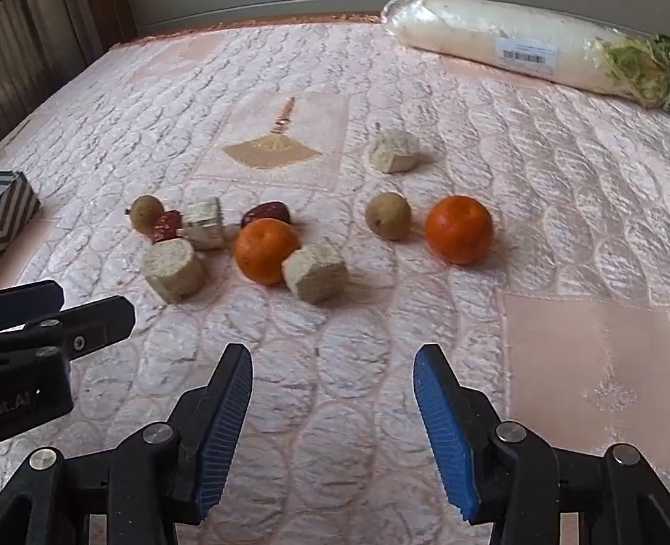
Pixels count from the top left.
1. Next: the surface at x=396, y=369 or the surface at x=356, y=504, which is closer to the camera?
the surface at x=356, y=504
2. Next: the surface at x=580, y=344 or the surface at x=355, y=170, which is closer to the camera?
the surface at x=580, y=344
3. Next: the surface at x=364, y=420 or the surface at x=283, y=261, which is closer to the camera?
the surface at x=364, y=420
4. For this image, is the surface at x=212, y=533 less than 7.9 cm away from the camera? Answer yes or no.
no
5. Kindly provide the distance between the surface at x=364, y=420 and the surface at x=283, y=261.
8 cm
